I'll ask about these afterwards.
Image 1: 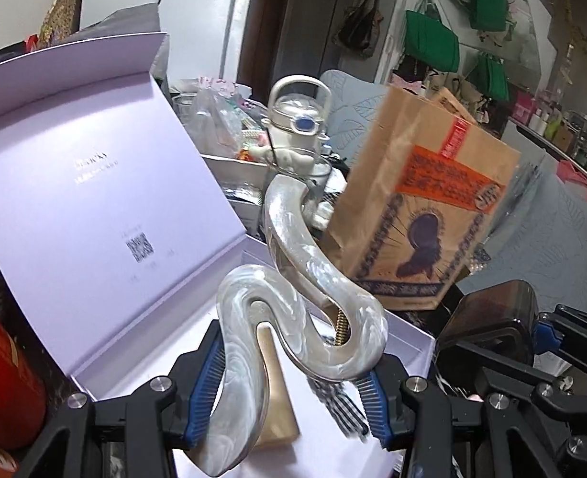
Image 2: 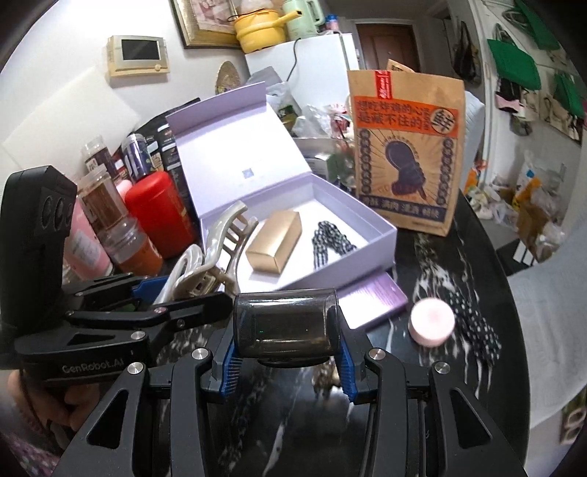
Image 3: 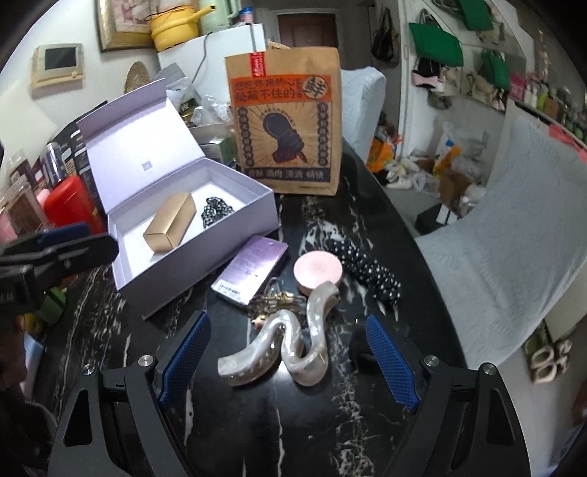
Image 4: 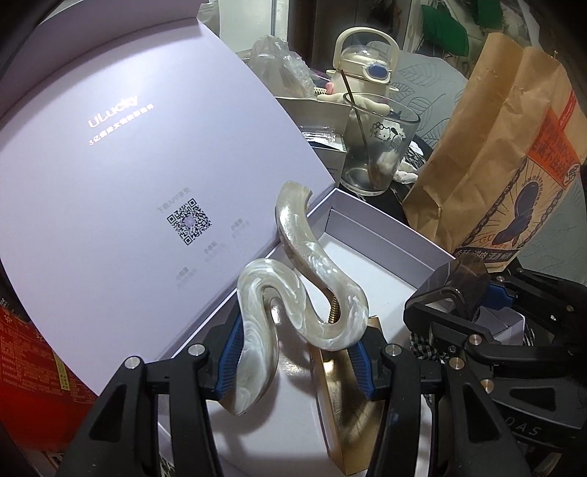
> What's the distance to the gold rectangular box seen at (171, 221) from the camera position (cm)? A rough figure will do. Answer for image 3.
29
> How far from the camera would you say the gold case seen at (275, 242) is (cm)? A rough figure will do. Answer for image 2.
30
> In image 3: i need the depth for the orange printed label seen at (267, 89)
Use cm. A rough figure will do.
25
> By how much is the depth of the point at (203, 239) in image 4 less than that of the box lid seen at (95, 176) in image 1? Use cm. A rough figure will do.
9
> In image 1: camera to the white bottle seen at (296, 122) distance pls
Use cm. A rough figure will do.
40
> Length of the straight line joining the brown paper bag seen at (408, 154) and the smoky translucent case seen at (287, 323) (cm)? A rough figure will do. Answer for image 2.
27
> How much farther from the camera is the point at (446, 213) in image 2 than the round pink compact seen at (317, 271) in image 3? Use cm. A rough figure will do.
4
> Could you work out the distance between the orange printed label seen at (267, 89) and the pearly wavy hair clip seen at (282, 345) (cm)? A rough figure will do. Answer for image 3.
30
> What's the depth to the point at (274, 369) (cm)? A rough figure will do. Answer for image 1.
21
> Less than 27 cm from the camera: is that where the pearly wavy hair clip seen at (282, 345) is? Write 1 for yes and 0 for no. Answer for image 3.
1
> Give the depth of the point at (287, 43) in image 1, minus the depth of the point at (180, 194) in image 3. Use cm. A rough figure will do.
268
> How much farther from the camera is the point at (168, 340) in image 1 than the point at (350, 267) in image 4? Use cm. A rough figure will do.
5
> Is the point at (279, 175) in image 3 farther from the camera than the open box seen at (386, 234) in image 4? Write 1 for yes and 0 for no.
1
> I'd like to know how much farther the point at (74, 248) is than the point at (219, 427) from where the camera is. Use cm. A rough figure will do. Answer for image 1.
10
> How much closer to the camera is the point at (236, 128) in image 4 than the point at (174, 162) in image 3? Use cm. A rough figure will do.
24
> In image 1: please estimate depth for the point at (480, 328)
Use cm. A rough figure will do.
9
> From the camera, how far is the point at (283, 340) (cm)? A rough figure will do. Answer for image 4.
16
